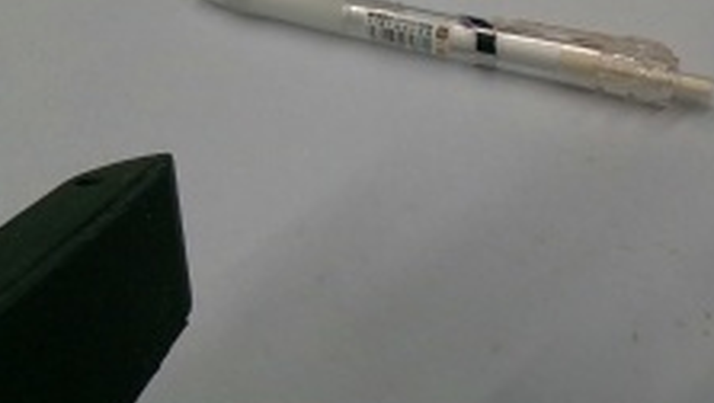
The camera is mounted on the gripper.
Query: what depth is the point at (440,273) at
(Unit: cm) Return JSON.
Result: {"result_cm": 15.5}
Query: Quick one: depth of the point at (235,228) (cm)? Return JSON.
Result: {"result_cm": 17.4}
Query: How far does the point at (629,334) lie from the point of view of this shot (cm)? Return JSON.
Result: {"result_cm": 13.8}
